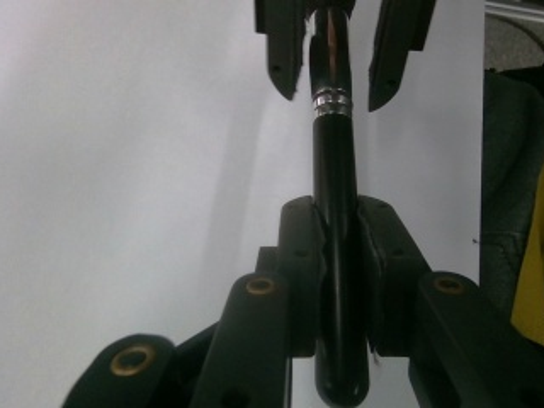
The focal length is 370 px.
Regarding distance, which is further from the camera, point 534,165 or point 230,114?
point 534,165

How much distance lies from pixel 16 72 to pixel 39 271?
4.00 inches

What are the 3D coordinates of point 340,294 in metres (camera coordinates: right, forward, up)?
(0.015, 0.081, -0.020)

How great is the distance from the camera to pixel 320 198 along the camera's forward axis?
0.088 meters

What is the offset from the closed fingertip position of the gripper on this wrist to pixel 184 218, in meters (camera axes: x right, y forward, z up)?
(-0.055, 0.049, 0.001)

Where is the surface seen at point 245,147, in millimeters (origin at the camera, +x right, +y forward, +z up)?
(-12, 174, 27)

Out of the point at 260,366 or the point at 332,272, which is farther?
the point at 332,272

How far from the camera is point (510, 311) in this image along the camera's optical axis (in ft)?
0.697

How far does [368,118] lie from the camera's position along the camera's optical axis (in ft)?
0.587

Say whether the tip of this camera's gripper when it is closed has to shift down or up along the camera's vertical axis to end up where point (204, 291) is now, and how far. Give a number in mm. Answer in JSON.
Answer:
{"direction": "down", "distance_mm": 28}

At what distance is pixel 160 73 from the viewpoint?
188mm

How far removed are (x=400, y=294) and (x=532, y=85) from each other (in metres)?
0.316

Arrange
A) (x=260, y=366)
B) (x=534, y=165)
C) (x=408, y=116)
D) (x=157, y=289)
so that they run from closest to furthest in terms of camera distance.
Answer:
1. (x=260, y=366)
2. (x=157, y=289)
3. (x=408, y=116)
4. (x=534, y=165)

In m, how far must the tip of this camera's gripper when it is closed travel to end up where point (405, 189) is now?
0.070

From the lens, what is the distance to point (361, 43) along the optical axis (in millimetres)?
194

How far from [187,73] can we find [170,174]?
0.181 ft

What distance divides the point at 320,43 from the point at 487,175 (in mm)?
207

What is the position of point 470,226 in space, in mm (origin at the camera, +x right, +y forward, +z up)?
(89, 159, -10)

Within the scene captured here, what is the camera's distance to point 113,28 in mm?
197

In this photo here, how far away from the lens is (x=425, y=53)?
7.58 inches

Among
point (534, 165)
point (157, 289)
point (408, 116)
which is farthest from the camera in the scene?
point (534, 165)

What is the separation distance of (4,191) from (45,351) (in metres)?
0.071

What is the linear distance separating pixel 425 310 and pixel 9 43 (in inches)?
8.97

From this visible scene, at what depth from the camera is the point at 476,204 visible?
0.534 ft

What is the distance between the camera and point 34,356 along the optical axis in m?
0.144

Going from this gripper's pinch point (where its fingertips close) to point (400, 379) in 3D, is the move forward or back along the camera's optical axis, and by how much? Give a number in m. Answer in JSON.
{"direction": "forward", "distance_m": 0.023}

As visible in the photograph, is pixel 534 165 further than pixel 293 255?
Yes
